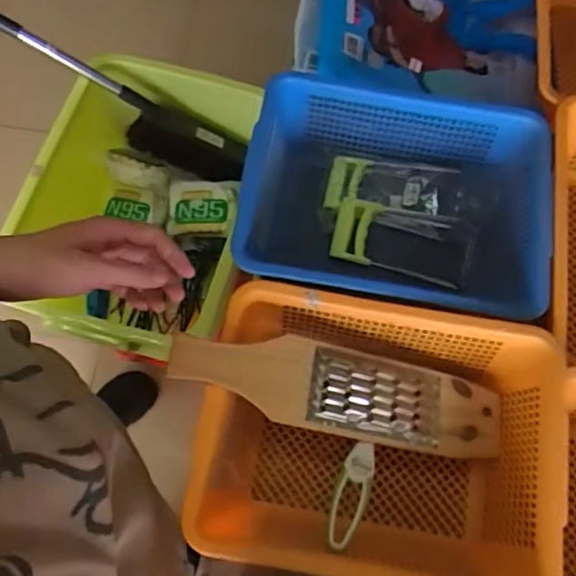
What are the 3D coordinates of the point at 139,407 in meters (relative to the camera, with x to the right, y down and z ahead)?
(-0.381, 0.308, 1.524)

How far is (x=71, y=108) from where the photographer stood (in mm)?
1047

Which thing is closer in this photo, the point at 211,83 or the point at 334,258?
the point at 334,258

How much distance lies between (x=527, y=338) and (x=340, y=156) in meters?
0.368

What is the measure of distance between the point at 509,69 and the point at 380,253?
0.334 metres

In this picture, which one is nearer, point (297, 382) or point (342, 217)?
point (297, 382)

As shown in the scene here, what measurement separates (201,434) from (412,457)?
276 millimetres

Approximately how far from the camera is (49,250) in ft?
1.488

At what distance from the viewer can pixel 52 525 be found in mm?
360

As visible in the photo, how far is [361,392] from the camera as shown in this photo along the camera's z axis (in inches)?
25.34

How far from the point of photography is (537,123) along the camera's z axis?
2.527 feet

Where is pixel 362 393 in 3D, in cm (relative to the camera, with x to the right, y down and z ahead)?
(8.1, 11.4, 64.4)

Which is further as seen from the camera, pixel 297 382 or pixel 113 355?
pixel 113 355

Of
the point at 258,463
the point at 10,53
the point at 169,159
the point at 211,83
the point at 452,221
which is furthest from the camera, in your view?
the point at 10,53

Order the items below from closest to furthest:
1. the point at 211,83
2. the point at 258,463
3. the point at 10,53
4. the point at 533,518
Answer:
1. the point at 533,518
2. the point at 258,463
3. the point at 211,83
4. the point at 10,53

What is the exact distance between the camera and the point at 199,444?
604 mm

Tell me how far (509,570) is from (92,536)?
0.414 m

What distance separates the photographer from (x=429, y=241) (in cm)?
82.9

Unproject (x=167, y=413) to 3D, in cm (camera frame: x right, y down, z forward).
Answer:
(-31.0, 32.2, 152.0)

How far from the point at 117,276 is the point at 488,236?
527mm

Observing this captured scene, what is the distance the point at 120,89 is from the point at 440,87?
23.04 inches

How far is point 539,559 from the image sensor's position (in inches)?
23.01

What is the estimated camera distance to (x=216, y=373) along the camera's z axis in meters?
0.613
